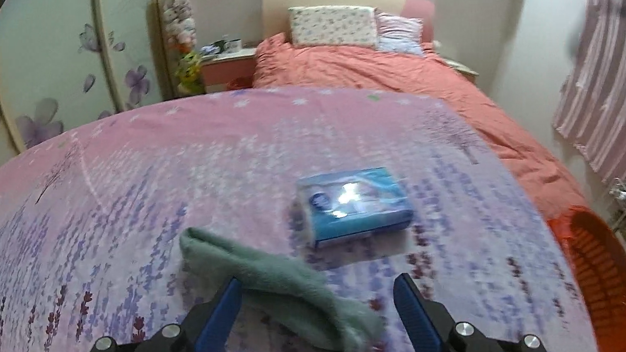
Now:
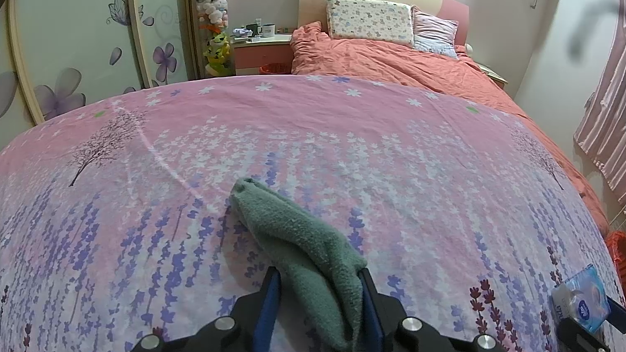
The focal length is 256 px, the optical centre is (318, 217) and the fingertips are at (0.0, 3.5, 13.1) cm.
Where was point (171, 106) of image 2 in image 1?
[106, 136]
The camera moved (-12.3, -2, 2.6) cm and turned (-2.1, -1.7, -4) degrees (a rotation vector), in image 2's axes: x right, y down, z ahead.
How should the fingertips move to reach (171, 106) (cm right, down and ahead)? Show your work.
Same point in image 1: (106, 136)
Lens distortion: too large to triangulate
Estimated depth ≈ 24.5 cm
Right of the camera ≈ -17.4 cm
Down from the camera ≈ -13.1 cm
Offset = (right, down, depth) - fingertips = (-17.4, -13.1, 24.5) - (0.0, 3.5, 13.1) = (-17.4, -16.6, 11.4) cm
Between the fingers? no
